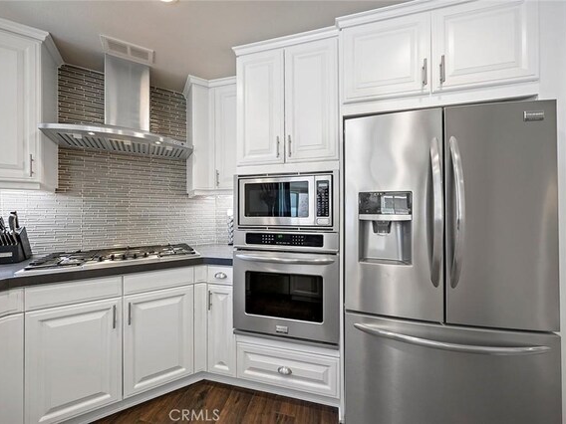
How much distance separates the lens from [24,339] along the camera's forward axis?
148cm

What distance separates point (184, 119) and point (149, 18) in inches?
43.1

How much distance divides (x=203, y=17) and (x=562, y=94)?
75.3 inches

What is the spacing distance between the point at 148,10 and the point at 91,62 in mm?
892

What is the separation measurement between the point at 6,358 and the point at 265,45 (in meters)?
2.33

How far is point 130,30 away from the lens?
1852 mm

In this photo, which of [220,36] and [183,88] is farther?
[183,88]

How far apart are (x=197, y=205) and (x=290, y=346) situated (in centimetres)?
163

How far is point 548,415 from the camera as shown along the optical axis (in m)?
1.28

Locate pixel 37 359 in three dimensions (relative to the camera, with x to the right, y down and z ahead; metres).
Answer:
(-1.31, 0.79, 1.52)

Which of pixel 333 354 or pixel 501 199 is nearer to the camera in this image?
pixel 501 199

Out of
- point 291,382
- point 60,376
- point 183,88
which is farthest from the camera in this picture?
point 183,88

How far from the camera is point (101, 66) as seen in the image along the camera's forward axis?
228 centimetres

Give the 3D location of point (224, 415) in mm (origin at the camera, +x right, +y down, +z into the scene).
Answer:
(-366, 1272, 1814)

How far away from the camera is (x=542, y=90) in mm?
1429

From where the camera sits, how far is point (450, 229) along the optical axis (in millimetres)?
1397

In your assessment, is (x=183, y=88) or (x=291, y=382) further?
(x=183, y=88)

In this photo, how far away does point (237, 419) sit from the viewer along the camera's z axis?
1781 mm

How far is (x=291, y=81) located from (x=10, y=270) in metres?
2.01

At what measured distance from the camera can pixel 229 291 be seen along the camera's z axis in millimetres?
2091

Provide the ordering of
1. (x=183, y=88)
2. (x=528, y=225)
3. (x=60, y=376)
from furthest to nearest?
(x=183, y=88) > (x=60, y=376) > (x=528, y=225)

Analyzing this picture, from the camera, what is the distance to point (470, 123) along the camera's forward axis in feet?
4.53

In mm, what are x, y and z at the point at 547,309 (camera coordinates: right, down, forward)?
(1152, 424, 1303)
